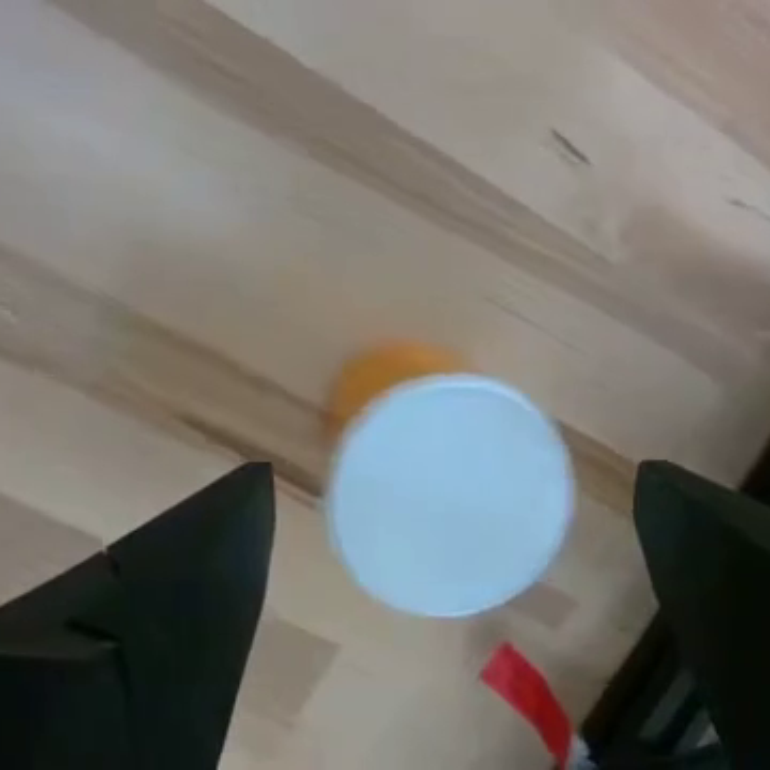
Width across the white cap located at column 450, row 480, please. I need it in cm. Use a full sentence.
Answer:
The span of the white cap located at column 450, row 480 from edge to edge is 4.3 centimetres.
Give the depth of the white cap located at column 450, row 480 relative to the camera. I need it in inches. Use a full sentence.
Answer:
In camera coordinates, the white cap located at column 450, row 480 has a depth of 4.8 inches.
